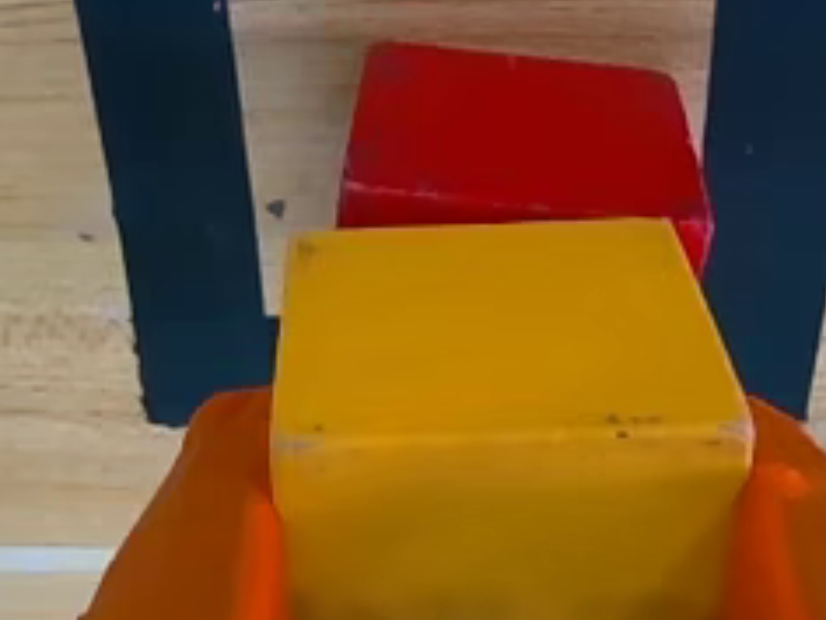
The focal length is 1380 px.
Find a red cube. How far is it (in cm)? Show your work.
Location: (463, 134)
Opposite edges: (352, 129), (702, 174)
Apparent size = sqrt((702 - 352)^2 + (174 - 129)^2) = 353 px
Actual size ≈ 4.0 cm
Depth = focal length * actual size / apparent size = 1380 * 4.0 / 353 = 15.6 cm
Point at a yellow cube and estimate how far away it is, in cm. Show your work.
Location: (512, 415)
Opposite edges: (278, 500), (740, 483)
Apparent size = sqrt((740 - 278)^2 + (500 - 483)^2) = 462 px
Actual size ≈ 4.0 cm
Depth = focal length * actual size / apparent size = 1380 * 4.0 / 462 = 11.9 cm
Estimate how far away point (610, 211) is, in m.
0.146
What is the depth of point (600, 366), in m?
0.124
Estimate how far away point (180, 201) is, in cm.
19.3
